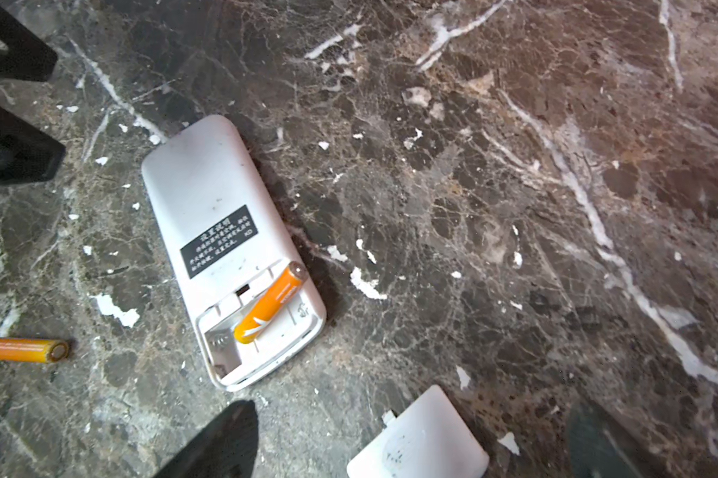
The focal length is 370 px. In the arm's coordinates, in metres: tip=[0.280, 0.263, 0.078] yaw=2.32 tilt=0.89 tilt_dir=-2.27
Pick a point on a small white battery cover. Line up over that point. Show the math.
Small white battery cover: pixel (422, 463)
Where the gripper would land: (429, 406)
Error right in the image ≈ -0.004 m
Error up in the image ≈ -0.019 m
Image right, in the arm's axes = (cos(yaw), sin(yaw)) = (cos(2.32), sin(2.32)) = (-0.681, 0.732)
Image up, in the arm's axes = (-sin(yaw), cos(yaw)) = (-0.732, -0.681)
Move = error right × image right + error up × image up = -0.004 × (-0.681, 0.732) + (-0.019) × (-0.732, -0.681) = (0.017, 0.010) m
Goal = tip + move = (0.280, 0.263) + (0.017, 0.010) = (0.297, 0.273) m
Distance to move = √(0.017² + 0.010²) = 0.01972 m
Lined up to begin with (within 0.02 m)? 0.01972 < 0.02, so yes
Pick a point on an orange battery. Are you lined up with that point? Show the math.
Orange battery: pixel (292, 277)
Where the gripper would land: (429, 406)
Error right in the image ≈ -0.055 m
Error up in the image ≈ 0.048 m
Image right, in the arm's axes = (cos(yaw), sin(yaw)) = (cos(2.32), sin(2.32)) = (-0.681, 0.732)
Image up, in the arm's axes = (-sin(yaw), cos(yaw)) = (-0.732, -0.681)
Move = error right × image right + error up × image up = -0.055 × (-0.681, 0.732) + 0.048 × (-0.732, -0.681) = (0.002, -0.073) m
Goal = tip + move = (0.280, 0.263) + (0.002, -0.073) = (0.282, 0.190) m
Distance to move = √(0.002² + (-0.073)²) = 0.073 m
Lined up (within 0.02 m)? 0.073 ≥ 0.02, so no
